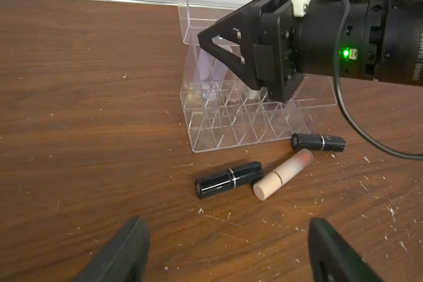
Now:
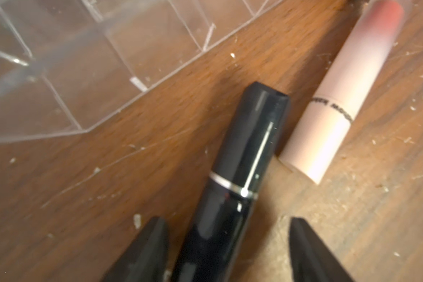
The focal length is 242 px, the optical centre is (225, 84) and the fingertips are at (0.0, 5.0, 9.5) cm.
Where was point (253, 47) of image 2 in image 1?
[254, 151]
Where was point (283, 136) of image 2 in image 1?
[258, 178]
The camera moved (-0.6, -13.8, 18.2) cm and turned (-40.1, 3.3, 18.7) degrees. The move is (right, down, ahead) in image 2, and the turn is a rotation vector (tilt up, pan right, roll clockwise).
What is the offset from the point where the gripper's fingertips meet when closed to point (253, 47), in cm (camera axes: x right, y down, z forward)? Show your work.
Match in image 1: (254, 151)
Lens distortion: small, but non-square pixels can throw off triangulation
Depth by eye: about 11.8 cm
Right of the camera = (x - centre x) * depth / focal length = (253 - 225) * 11.8 / 242 = 1.4 cm
Down from the camera = (y - centre y) * depth / focal length = (47 - 84) * 11.8 / 242 = -1.8 cm
Offset = (right, down, depth) - fingertips = (1.4, -1.8, 11.8) - (0.0, 5.0, 9.5) = (1.4, -6.8, 2.3) cm
Between the fingers? no
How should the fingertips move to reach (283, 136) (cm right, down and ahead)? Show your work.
Match in image 1: (258, 178)
Lens distortion: small, but non-square pixels can throw off triangulation
Depth by eye: about 11.5 cm
Right of the camera: about 2.7 cm
Down from the camera: about 2.3 cm
Offset = (right, down, depth) - fingertips = (2.7, 2.3, 11.5) - (0.0, 5.0, 9.5) = (2.7, -2.7, 2.0) cm
Between the fingers? no
